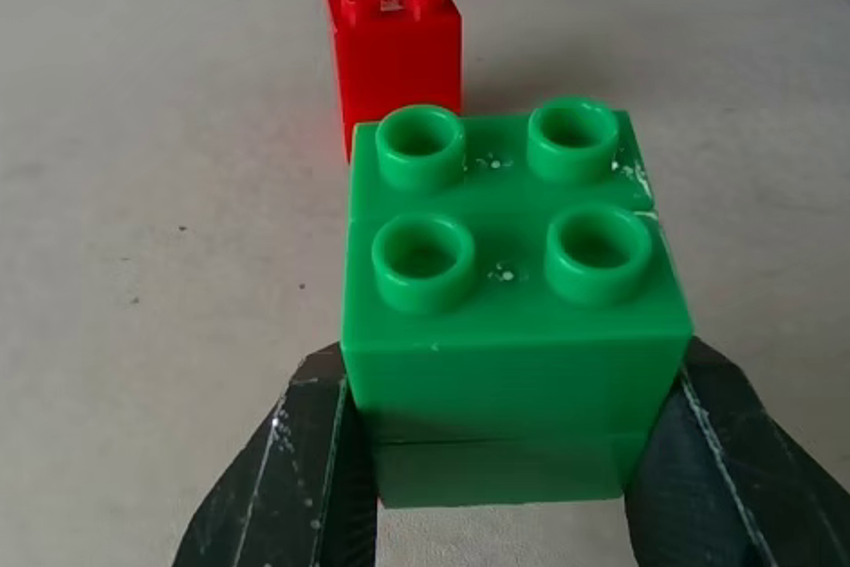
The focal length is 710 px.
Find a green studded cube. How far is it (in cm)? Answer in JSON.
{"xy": [513, 302], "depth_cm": 7.2}
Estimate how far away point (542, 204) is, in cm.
8.0
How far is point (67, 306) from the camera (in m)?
0.156
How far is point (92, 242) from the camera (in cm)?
17.1
